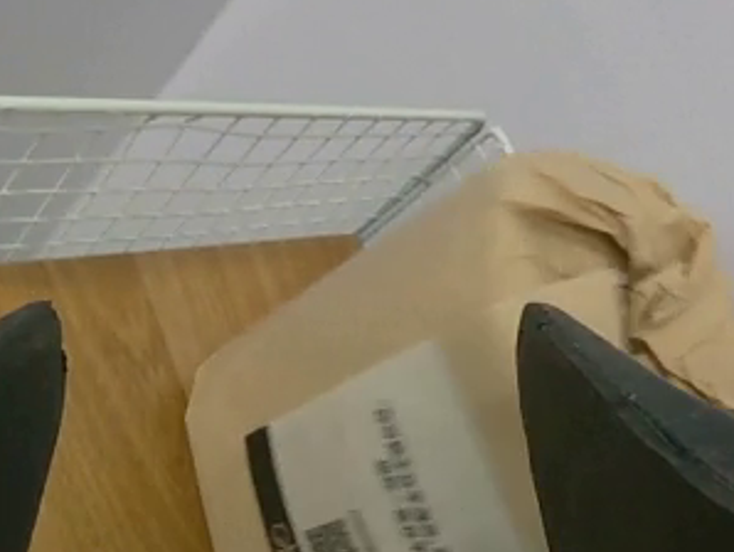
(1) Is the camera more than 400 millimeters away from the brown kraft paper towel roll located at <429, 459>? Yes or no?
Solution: no
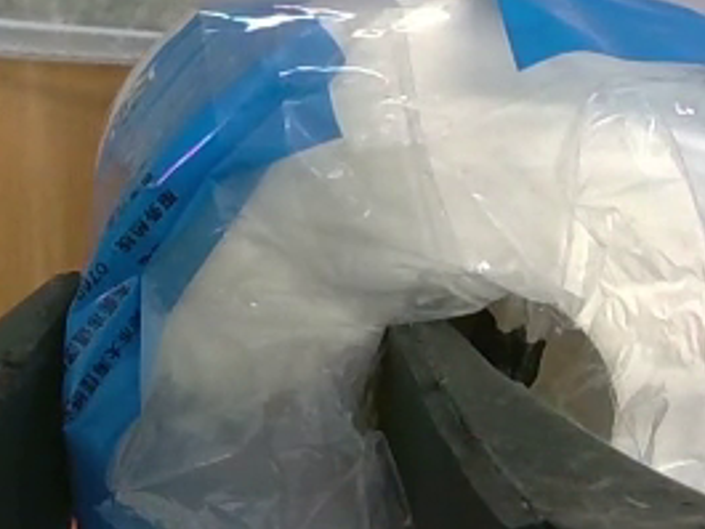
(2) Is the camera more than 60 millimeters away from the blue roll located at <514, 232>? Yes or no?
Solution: yes
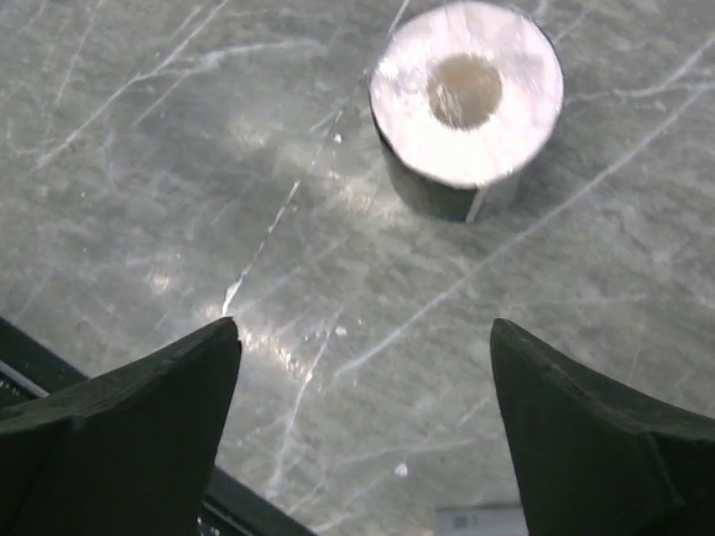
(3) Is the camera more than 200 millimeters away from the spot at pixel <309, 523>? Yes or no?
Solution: yes
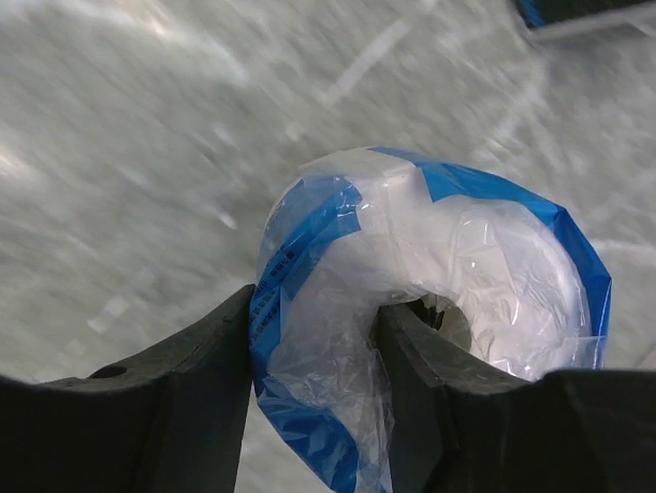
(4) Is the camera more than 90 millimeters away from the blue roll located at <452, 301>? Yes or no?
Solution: yes
